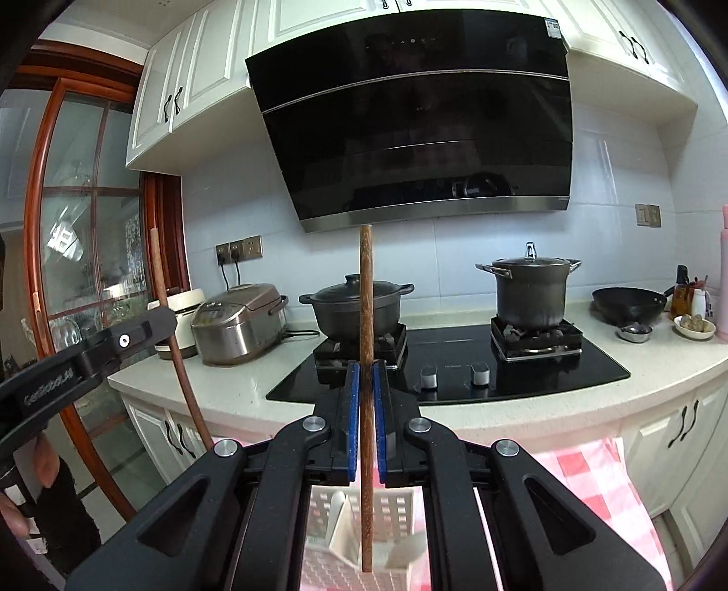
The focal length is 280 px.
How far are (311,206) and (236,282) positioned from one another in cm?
54.1

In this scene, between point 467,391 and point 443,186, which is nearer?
point 467,391

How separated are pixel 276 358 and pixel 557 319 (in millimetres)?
783

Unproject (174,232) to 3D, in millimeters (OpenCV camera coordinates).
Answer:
(-946, -340, 1123)

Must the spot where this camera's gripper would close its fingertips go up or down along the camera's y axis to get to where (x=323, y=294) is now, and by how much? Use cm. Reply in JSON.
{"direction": "up", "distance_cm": 5.3}

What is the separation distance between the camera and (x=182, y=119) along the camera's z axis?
25.82 inches

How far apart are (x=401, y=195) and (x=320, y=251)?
1.265 feet

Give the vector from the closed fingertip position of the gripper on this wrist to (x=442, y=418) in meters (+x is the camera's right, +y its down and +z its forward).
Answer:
(0.127, 0.162, 0.301)

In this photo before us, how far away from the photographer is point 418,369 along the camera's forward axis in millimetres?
624

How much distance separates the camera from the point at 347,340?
2.244 feet

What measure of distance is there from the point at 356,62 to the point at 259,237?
76.5 centimetres

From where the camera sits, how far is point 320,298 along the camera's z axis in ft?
2.257

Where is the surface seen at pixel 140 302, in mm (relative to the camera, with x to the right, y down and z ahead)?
(-1203, 9, 1141)

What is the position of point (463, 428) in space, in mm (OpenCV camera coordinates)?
(155, 203, 395)

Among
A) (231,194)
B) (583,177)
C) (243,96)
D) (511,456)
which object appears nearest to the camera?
(511,456)

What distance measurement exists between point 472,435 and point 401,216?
0.663 metres

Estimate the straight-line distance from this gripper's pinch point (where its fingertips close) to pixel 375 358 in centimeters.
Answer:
53.9

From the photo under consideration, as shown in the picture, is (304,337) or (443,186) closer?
(443,186)

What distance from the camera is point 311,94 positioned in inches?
23.81

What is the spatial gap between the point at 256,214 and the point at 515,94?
102.6 centimetres

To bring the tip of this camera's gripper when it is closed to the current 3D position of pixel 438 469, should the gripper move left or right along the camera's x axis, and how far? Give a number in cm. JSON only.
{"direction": "right", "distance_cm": 1.8}

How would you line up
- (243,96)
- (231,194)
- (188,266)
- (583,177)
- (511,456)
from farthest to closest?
1. (188,266)
2. (231,194)
3. (583,177)
4. (243,96)
5. (511,456)

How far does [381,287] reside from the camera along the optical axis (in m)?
0.691

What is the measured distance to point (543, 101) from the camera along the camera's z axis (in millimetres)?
506

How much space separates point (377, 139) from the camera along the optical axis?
686mm

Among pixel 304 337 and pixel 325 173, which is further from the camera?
pixel 304 337

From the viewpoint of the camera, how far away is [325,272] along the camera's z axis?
1039 millimetres
